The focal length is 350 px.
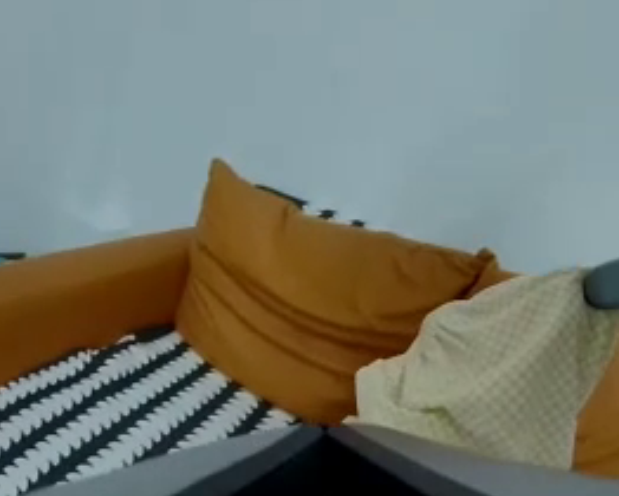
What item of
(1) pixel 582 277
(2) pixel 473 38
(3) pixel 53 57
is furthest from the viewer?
(3) pixel 53 57

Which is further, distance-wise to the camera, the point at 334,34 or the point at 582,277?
the point at 334,34

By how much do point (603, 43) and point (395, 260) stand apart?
0.52m

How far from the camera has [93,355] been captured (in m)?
0.50

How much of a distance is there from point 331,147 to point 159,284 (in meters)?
0.42

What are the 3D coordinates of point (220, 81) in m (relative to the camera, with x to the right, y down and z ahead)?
(-0.210, -0.394, 0.785)

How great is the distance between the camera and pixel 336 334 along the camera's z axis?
49.3 centimetres

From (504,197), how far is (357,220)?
0.910 feet

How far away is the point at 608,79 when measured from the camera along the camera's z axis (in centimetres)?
45.5

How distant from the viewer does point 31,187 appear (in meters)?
0.89

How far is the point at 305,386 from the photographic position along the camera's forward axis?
1.695 ft

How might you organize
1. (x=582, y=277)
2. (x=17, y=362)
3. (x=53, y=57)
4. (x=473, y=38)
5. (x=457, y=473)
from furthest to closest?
(x=53, y=57)
(x=473, y=38)
(x=17, y=362)
(x=582, y=277)
(x=457, y=473)

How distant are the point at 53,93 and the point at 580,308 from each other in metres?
1.21

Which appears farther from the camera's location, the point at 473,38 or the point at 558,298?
the point at 473,38

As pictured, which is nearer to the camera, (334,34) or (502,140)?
(502,140)

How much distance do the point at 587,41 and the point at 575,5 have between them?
67mm

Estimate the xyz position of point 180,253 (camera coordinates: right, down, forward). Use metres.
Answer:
(-0.239, 0.011, 0.642)

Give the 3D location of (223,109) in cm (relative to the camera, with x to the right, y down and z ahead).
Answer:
(-20.3, -32.5, 79.7)

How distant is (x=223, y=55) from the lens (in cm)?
76.9

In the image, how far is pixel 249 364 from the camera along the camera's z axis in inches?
21.92

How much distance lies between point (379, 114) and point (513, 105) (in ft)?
0.80

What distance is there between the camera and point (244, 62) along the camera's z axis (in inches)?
29.46

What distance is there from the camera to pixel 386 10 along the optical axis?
1.964 ft
